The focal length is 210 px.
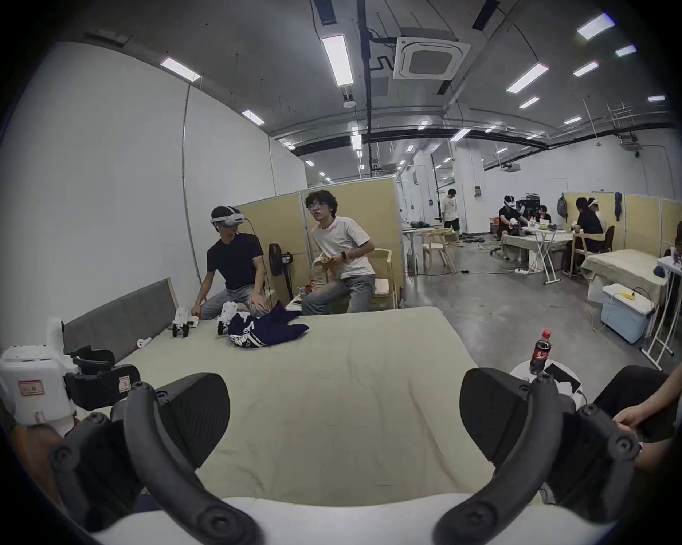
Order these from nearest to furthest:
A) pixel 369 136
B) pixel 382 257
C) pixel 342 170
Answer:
pixel 382 257 < pixel 369 136 < pixel 342 170

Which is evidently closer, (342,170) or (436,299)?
(436,299)

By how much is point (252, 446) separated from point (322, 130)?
747.2cm

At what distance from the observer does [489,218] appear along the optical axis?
20.595 feet

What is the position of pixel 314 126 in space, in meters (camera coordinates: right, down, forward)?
(-0.864, -4.760, 5.662)

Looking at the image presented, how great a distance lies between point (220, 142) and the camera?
83.06 inches

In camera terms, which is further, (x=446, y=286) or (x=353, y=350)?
(x=446, y=286)

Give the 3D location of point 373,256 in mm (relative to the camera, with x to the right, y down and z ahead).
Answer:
(293, -146, 1869)

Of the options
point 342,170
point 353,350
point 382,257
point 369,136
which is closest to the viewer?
point 353,350

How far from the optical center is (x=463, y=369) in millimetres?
587

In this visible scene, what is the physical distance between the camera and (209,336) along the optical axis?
1110 millimetres

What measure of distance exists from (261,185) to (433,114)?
5.997 metres

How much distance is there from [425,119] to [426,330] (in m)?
7.340

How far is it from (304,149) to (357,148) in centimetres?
172.0

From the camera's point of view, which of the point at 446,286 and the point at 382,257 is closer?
the point at 382,257

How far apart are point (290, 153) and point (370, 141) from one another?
8.658 ft

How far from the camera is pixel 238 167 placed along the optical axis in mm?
2573

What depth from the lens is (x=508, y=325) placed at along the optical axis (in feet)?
4.672

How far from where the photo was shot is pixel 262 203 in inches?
84.10

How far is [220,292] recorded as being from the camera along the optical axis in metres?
1.625

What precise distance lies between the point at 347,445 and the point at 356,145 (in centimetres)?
682.6

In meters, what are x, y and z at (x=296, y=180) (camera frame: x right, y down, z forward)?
(-1.176, -2.440, 5.055)

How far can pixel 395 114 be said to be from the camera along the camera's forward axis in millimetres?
5200
